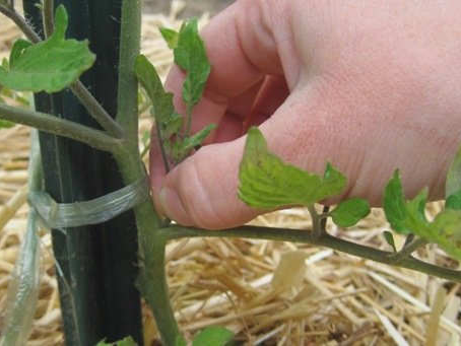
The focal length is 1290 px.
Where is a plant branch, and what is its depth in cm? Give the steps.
Pixel: (311, 240)
Edge pixels: (161, 228), (460, 271)
Size in the image = √((460 − 161)² + (271 − 228)²) = 302 px
True size ≈ 11.6 cm
Distance = focal length × true size / size in the image = 1290 × 11.6 / 302 = 49.5 cm
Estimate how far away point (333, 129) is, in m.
0.493
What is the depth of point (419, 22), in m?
0.495
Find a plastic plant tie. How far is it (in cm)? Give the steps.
Pixel: (87, 207)
Edge pixels: (39, 213), (149, 194)
Size in the image = √((149 − 39)² + (213 − 194)²) = 112 px
True size ≈ 4.7 cm
Distance = focal length × true size / size in the image = 1290 × 4.7 / 112 = 54.1 cm
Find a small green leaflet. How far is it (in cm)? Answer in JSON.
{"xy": [43, 63], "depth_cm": 43.1}
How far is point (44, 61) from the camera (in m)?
0.431
